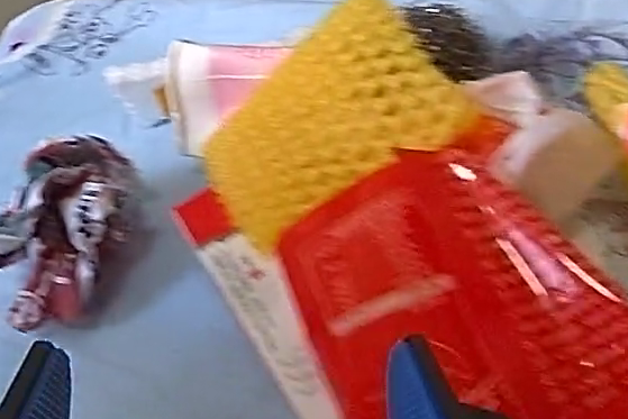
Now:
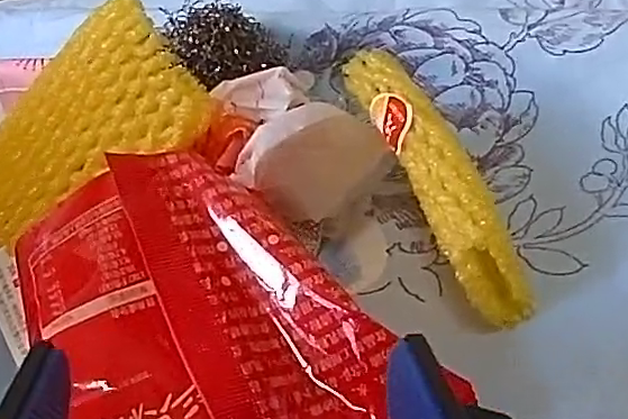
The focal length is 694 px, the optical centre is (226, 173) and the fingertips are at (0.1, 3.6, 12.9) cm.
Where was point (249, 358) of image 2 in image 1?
[538, 353]
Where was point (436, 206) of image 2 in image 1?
out of view
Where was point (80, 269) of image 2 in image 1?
[369, 262]
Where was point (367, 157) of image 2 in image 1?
[601, 163]
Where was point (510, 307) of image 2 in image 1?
out of view
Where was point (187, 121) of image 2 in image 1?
[456, 120]
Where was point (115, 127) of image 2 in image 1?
[378, 121]
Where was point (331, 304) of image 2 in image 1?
[612, 304]
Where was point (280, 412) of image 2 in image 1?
[568, 406]
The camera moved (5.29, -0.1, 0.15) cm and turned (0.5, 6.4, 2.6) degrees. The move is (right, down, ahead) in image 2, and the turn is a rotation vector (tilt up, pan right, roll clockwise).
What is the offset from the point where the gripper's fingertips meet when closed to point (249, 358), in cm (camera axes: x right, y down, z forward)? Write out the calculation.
Match in image 1: (538, 353)
Lens distortion: too large to triangulate
Depth by eye ≈ 14.9 cm
Right of the camera = (x - centre x) · depth / focal length = (249 - 226) · 14.9 / 694 = 0.5 cm
Down from the camera = (y - centre y) · depth / focal length = (358 - 173) · 14.9 / 694 = 4.0 cm
Offset = (right, down, depth) - fingertips = (0.5, 4.0, 14.9) - (0.1, 3.6, 12.9) = (0.4, 0.4, 2.0) cm
Is that point where the fingertips would close? no
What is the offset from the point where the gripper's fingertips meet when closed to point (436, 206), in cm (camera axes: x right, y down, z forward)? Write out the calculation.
Match in image 1: out of view, so can't triangulate
Depth by eye ≈ 16.6 cm
Right of the camera ≈ 5.2 cm
Down from the camera ≈ 0.8 cm
Offset = (right, down, depth) - fingertips = (5.2, 0.8, 16.6) - (0.1, 3.6, 12.9) = (5.1, -2.8, 3.7) cm
Is that point where the fingertips would close? no
